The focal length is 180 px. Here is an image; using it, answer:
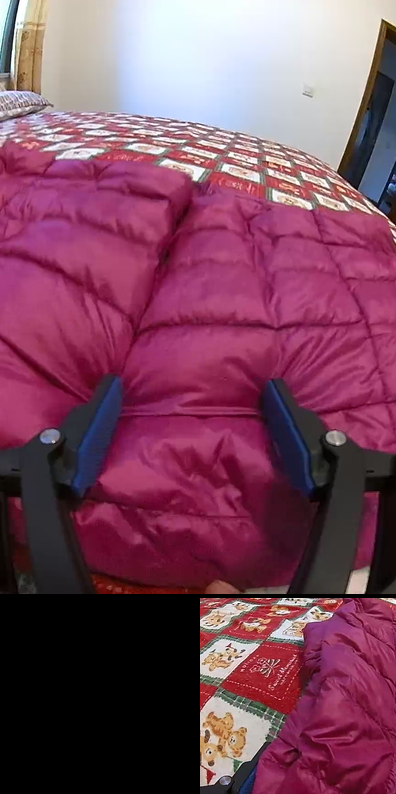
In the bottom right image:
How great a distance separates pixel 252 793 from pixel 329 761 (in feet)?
0.144

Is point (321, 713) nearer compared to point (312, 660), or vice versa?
point (321, 713)

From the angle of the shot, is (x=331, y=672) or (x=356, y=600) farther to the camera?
(x=356, y=600)

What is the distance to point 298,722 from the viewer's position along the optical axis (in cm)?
10.8

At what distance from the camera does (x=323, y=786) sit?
75 millimetres

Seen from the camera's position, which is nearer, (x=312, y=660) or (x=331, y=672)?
(x=331, y=672)

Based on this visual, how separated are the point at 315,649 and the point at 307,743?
0.090m

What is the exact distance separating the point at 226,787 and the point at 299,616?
28.8 centimetres

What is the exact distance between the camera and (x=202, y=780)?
104 mm

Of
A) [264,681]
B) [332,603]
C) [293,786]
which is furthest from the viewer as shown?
[332,603]

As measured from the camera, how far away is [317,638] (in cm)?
15.3

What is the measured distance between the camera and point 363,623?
0.489ft

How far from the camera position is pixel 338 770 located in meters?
0.077

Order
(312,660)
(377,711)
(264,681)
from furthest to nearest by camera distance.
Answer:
(264,681)
(312,660)
(377,711)

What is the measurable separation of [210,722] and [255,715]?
0.042 metres

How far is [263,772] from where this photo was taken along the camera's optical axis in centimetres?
8.8

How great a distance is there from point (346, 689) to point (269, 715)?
0.072 m

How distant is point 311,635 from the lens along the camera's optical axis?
0.160 meters

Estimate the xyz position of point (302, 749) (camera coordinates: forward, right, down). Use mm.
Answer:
(85, 2, 27)

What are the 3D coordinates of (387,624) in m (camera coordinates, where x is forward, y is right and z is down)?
(0.171, 0.099, -0.085)

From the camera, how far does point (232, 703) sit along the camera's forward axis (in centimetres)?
15.1

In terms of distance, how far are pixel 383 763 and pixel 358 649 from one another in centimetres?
8.2

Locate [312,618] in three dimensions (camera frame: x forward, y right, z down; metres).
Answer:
(0.277, 0.019, -0.131)
